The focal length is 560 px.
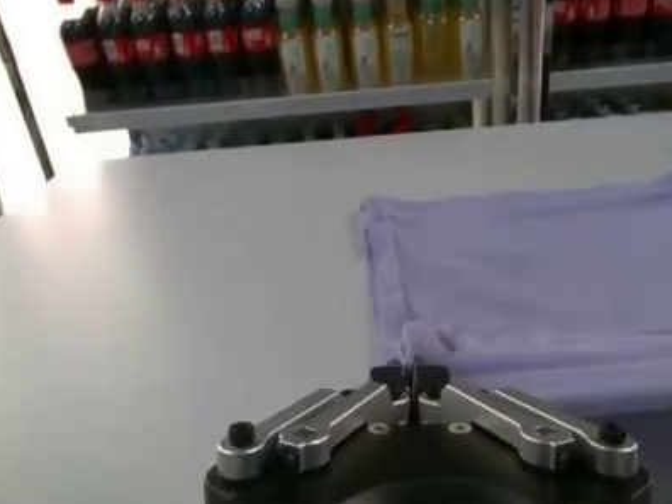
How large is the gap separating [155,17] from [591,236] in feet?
3.259

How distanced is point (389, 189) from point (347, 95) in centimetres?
66.2

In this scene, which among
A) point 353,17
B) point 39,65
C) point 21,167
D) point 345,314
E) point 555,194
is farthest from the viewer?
point 21,167

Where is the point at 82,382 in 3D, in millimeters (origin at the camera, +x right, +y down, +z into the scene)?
(-151, 78, 346)

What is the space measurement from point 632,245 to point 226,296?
0.958 feet

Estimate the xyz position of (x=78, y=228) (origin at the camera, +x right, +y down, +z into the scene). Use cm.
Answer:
(-23.7, -2.2, 53.5)

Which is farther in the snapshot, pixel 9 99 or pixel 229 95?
pixel 9 99

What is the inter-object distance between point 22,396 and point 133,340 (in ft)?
0.222

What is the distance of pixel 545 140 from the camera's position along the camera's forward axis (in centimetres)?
60.1

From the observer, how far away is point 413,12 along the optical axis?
1117 millimetres

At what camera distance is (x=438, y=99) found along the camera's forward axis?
1149 millimetres

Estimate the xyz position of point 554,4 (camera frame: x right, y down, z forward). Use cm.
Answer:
(43.1, -48.8, 106.1)

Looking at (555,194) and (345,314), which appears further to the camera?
(555,194)

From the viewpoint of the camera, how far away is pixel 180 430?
0.304 m

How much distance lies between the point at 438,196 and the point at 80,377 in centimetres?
32.1

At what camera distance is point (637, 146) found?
558 mm

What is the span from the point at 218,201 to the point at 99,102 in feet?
2.606

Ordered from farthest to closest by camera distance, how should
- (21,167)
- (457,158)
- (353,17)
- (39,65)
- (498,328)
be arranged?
(21,167), (39,65), (353,17), (457,158), (498,328)

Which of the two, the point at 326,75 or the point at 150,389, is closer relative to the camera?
the point at 150,389

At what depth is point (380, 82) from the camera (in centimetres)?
115.3

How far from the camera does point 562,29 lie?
3.568 feet

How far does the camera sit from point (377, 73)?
1143 millimetres

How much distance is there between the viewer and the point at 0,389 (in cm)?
34.9
